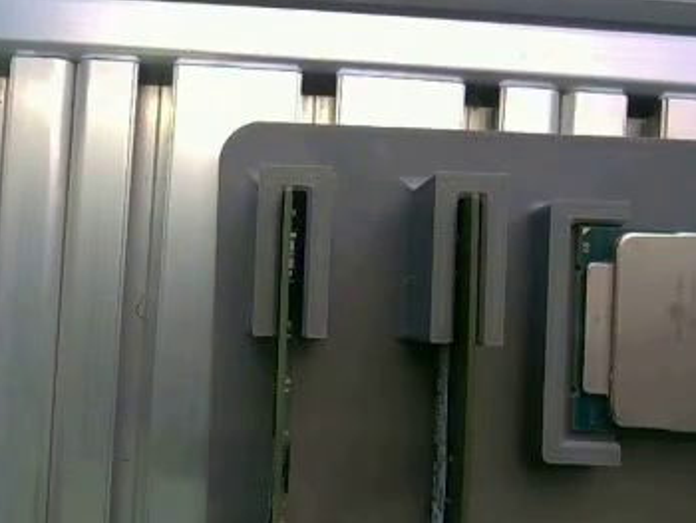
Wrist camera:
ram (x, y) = (281, 424)
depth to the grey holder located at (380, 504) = 181 millimeters.
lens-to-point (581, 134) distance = 203 millimeters.
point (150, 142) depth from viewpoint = 191 millimeters.
